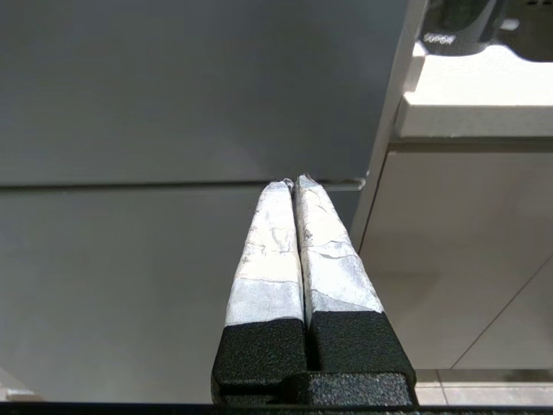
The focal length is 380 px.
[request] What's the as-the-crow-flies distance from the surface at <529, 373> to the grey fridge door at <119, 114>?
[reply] 1.225 meters
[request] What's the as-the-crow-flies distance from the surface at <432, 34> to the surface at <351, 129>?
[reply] 0.232 meters
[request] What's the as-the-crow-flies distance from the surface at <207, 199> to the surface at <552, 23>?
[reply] 0.518 meters
